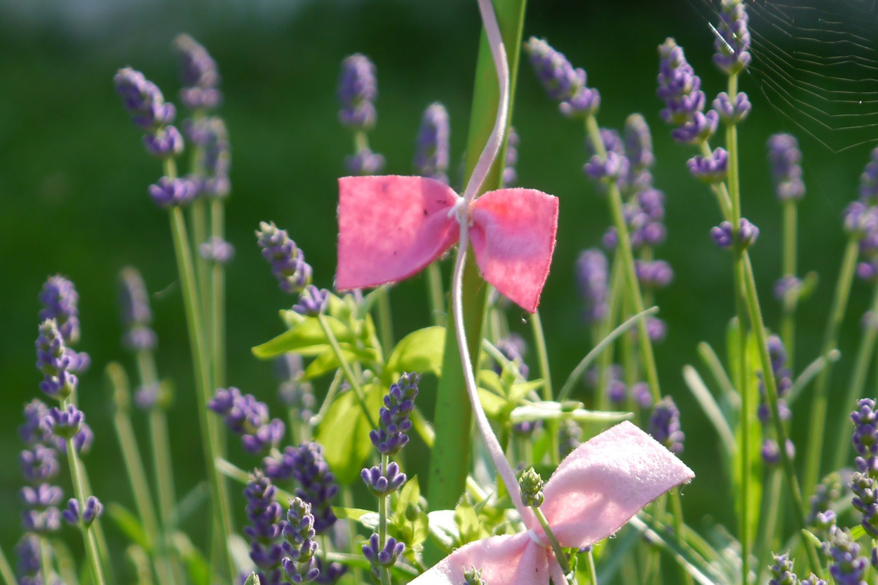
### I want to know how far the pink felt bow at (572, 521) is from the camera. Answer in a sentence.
The pink felt bow at (572, 521) has a depth from the camera of 0.38 m.

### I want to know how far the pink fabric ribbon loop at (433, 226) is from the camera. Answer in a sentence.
The pink fabric ribbon loop at (433, 226) has a depth from the camera of 0.41 m.

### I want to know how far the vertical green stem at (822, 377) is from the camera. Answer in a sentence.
The vertical green stem at (822, 377) has a depth from the camera of 0.56 m.

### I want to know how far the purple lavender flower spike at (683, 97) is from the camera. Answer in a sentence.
The purple lavender flower spike at (683, 97) has a depth from the camera of 0.44 m.

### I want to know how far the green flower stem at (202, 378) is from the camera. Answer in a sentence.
The green flower stem at (202, 378) has a depth from the camera of 0.52 m.

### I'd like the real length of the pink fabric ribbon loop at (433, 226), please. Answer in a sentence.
The object referred to as the pink fabric ribbon loop at (433, 226) is roughly 0.06 m long.

